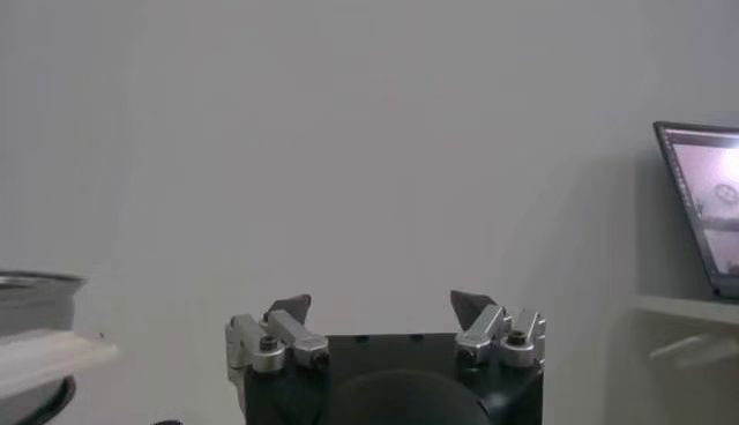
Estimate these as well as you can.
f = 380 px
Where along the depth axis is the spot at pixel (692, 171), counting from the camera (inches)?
Approx. 20.9 inches
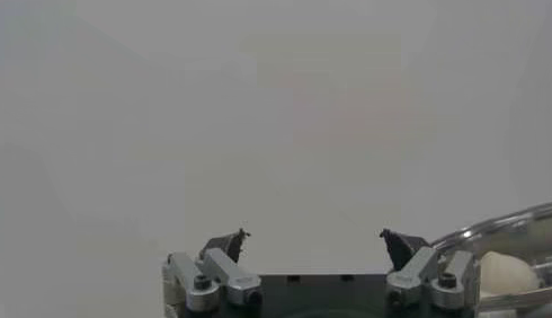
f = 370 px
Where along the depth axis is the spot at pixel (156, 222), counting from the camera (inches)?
Approx. 26.3 inches
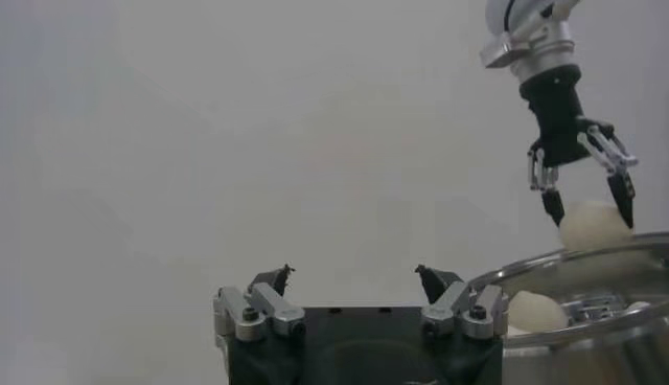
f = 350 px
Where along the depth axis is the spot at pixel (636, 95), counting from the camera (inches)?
Approx. 29.2 inches
